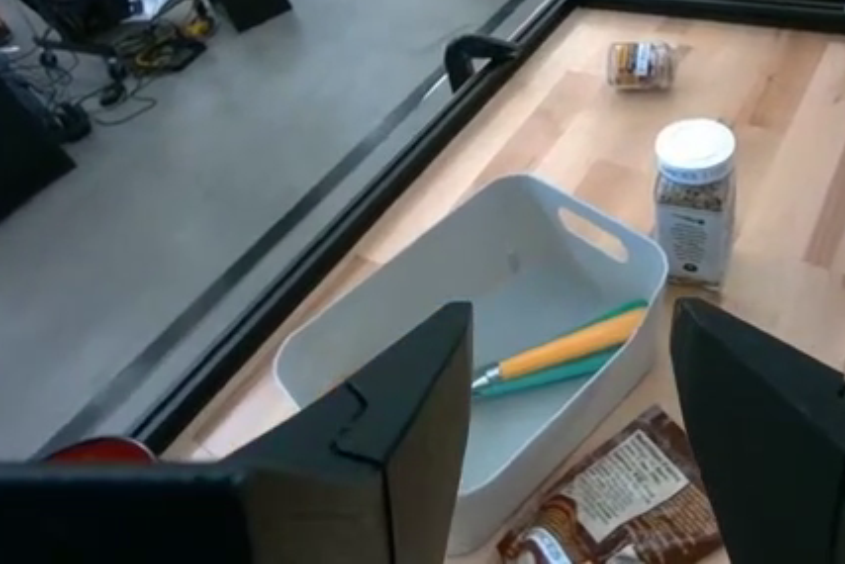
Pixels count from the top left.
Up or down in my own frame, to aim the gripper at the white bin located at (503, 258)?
down

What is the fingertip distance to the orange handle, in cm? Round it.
27

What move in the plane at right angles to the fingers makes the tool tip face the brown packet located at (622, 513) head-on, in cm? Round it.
right: 4, then down: 20

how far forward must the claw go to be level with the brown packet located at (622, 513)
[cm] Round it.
16

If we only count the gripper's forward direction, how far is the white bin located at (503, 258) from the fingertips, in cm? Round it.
31

